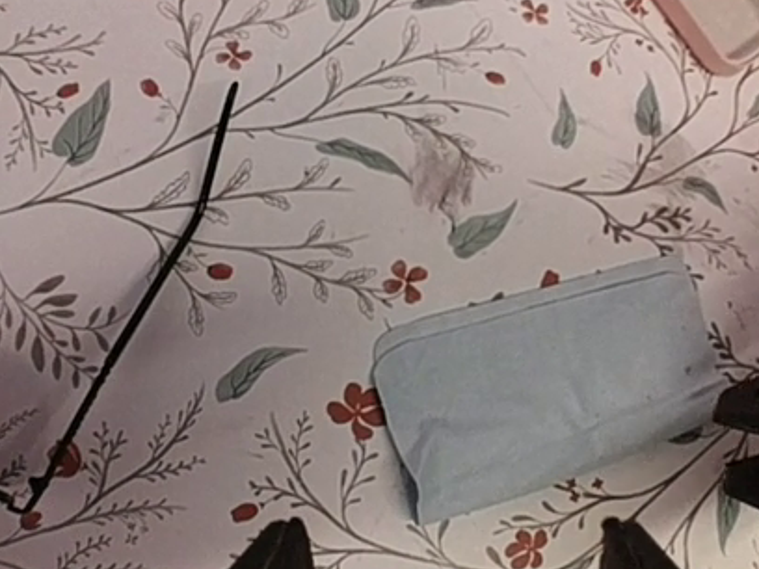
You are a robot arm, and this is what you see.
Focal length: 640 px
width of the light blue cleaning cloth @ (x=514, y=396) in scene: 2.7 inches
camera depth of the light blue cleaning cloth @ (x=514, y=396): 8.3 inches
